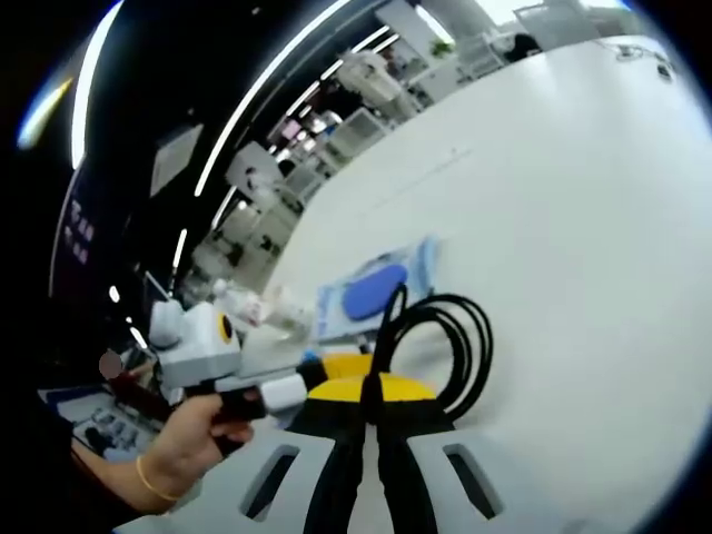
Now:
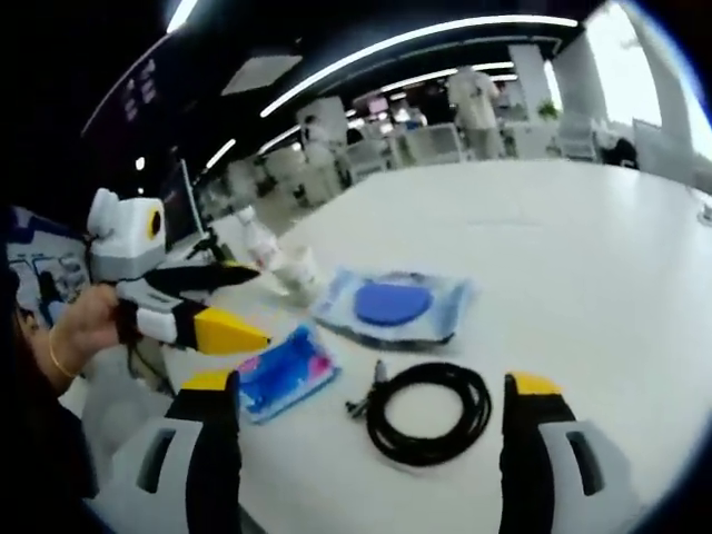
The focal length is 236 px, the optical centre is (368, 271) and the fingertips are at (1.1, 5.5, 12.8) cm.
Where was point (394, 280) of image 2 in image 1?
[367, 272]
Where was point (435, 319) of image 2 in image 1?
[414, 284]
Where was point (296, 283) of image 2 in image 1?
[289, 321]
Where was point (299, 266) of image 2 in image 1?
[285, 306]
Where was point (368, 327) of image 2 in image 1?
[364, 323]
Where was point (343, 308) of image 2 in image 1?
[336, 320]
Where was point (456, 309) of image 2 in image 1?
[426, 266]
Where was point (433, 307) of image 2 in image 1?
[408, 275]
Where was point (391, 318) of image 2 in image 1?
[378, 305]
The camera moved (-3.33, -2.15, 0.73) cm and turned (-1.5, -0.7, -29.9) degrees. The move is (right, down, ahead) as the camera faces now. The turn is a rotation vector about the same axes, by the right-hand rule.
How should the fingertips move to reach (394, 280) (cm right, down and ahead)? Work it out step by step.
Match in image 1: (367, 272)
Lens distortion: small
With the camera's turn undone = (367, 272) rotated by (1.5, 0.7, 29.9) degrees = (371, 266)
Parallax in x = 371 - 394 = -23 px
Pixels from centre = 371 - 368 = 3 px
Depth = (focal length · move right - pixels from centre · move ahead) / parallax = (236 · (-3.33) - 3 · 0.73) / (-23) = (-785.88 - 2.19) / (-23) = -788.07 / (-23) = 34.3 cm
Right of the camera = (x - centre x) · depth / focal length = (394 - 368) · 34.3 / 236 = 3.8 cm
Down from the camera = (y - centre y) · depth / focal length = (280 - 271) · 34.3 / 236 = 1.3 cm
Offset = (right, down, depth) - fingertips = (3.8, 1.3, 34.3) - (1.1, 5.5, 12.8) = (2.7, -4.2, 21.5) cm
Between the fingers? no
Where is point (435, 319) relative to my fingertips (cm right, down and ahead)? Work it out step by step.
Match in image 1: (414, 284)
Lens distortion: too large to triangulate
Depth ≈ 25.8 cm
Right of the camera ≈ 7.7 cm
Down from the camera ≈ 5.6 cm
Offset = (right, down, depth) - fingertips = (7.7, 5.6, 25.8) - (1.1, 5.5, 12.8) = (6.6, 0.1, 13.0) cm
Between the fingers? no
